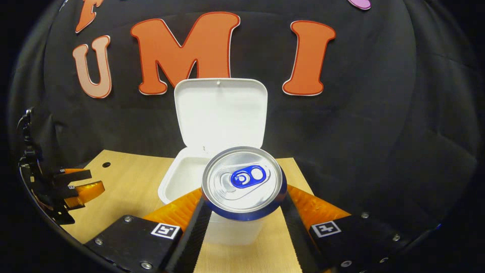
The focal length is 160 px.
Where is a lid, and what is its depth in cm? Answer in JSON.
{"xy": [220, 104], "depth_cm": 31.7}
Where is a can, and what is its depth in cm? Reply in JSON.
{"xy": [243, 180], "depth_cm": 11.1}
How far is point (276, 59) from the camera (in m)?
0.440
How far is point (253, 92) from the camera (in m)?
0.307
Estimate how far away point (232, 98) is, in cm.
31.2
